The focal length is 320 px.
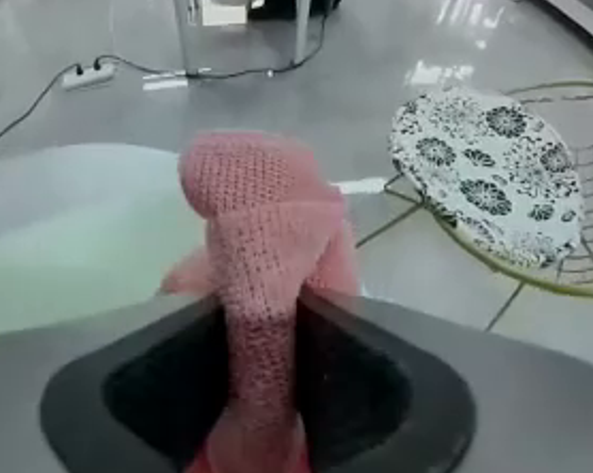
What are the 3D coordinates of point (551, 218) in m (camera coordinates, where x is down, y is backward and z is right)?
(-0.003, -0.518, 0.454)

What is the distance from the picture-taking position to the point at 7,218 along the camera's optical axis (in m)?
0.215

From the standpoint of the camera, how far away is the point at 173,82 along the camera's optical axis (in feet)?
3.976

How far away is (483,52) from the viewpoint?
5.306 ft

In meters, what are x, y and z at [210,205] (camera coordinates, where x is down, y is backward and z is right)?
(-0.009, -0.102, -0.027)

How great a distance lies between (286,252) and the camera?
101 mm

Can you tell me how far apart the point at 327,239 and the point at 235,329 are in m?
0.042

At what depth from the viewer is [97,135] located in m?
1.054

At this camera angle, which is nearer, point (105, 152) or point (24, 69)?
point (105, 152)

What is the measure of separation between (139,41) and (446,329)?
69.77 inches

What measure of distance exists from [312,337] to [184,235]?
16.6 centimetres

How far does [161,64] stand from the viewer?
4.089ft

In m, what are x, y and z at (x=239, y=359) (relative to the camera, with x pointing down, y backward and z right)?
(0.038, -0.101, -0.016)

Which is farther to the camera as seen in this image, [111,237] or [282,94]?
[282,94]

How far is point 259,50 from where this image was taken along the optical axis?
136.0 cm

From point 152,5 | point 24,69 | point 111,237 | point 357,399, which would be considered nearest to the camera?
point 357,399

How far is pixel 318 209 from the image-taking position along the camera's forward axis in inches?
4.30

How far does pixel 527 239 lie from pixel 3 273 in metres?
0.653

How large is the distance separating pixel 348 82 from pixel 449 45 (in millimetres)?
824

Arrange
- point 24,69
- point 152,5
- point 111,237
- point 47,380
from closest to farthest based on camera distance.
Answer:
point 47,380
point 111,237
point 24,69
point 152,5

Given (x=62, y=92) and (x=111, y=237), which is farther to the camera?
(x=62, y=92)

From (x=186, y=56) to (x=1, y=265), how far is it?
1.236 metres

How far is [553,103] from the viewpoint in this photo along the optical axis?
149.4 cm
